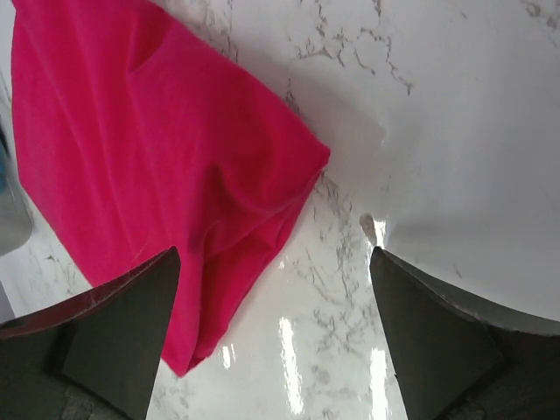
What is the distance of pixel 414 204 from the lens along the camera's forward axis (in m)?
0.144

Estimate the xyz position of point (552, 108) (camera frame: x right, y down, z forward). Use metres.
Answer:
(0.088, -0.033, 0.109)

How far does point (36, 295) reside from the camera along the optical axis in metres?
0.517

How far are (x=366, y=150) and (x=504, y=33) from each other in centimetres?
6.1

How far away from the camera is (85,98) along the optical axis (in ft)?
0.671

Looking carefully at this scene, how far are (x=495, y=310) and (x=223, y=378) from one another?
0.800 feet

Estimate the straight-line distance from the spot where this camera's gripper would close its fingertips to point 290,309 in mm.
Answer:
69

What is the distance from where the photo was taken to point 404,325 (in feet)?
0.368

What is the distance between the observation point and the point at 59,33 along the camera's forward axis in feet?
0.648

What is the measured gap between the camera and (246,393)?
263 millimetres

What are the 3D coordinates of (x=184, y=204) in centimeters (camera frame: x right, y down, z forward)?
(-4.3, -0.3, 15.6)

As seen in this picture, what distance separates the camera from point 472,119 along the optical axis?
4.82 inches

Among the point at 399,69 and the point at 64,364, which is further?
the point at 399,69

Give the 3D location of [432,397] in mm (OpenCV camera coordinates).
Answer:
(42, 51, 93)

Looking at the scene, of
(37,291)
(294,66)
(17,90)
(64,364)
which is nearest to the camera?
(64,364)

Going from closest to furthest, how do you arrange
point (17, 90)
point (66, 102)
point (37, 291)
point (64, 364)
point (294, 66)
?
point (64, 364) < point (294, 66) < point (66, 102) < point (17, 90) < point (37, 291)

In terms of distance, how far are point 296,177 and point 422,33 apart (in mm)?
70

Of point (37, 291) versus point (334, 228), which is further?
point (37, 291)

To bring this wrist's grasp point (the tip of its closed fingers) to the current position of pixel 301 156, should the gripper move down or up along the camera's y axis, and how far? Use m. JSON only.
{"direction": "up", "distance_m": 0.043}

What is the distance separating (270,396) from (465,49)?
24.1cm

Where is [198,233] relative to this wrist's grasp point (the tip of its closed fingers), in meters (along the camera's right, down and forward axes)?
(-0.035, -0.010, 0.009)

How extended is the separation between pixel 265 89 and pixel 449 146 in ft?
0.253

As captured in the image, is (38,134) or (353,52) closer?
(353,52)

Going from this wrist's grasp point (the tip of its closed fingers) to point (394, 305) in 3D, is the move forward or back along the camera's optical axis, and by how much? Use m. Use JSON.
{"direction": "back", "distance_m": 0.026}

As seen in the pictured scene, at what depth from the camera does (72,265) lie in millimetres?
389

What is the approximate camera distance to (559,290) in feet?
0.404

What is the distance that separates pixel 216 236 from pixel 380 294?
0.079 metres
